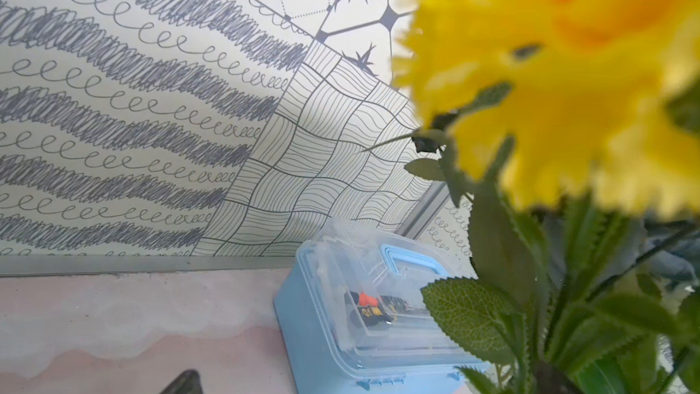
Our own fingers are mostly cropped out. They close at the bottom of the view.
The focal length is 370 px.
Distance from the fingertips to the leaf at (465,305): 2.8 inches.
